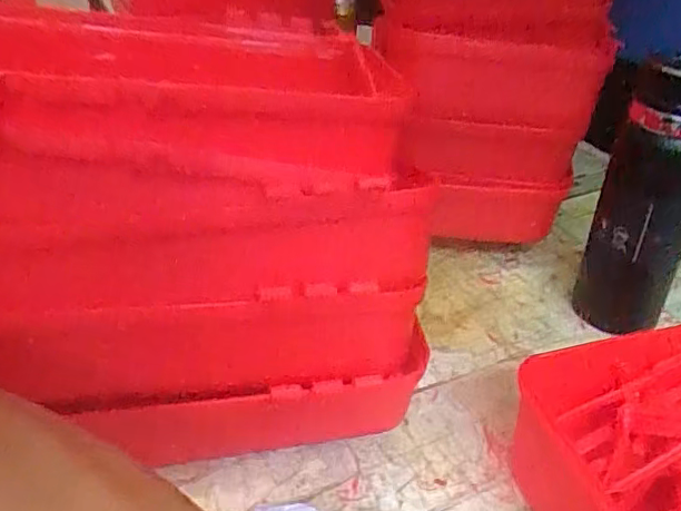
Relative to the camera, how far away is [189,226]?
0.348 meters

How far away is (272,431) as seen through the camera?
1.362ft

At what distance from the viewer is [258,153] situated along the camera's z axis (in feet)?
1.107

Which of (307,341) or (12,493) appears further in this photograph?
(307,341)

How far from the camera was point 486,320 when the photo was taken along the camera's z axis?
1.861ft

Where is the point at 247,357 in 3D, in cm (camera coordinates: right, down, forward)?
(-5.4, 6.0, 37.7)

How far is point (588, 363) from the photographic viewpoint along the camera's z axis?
40.2cm

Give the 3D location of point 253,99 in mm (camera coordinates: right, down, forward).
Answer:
(-45, -80, 326)

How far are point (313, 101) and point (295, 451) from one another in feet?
0.807

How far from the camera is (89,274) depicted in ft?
1.120

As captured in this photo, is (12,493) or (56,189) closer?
(12,493)

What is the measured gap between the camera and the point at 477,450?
1.459 feet

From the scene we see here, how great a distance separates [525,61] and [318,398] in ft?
1.208

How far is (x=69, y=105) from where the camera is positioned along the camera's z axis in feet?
1.041

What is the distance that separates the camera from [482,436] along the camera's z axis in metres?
0.456

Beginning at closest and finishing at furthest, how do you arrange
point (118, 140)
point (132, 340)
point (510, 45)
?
1. point (118, 140)
2. point (132, 340)
3. point (510, 45)

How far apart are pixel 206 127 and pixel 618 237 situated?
0.361 metres

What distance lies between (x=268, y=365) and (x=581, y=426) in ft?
0.694

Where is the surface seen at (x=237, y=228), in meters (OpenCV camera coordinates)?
(-0.056, -0.015, 0.352)

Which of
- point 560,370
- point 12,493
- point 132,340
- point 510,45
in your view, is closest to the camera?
point 12,493

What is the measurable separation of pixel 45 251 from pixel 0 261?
0.020 meters

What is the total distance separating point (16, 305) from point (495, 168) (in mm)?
400

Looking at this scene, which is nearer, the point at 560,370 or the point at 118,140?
the point at 118,140
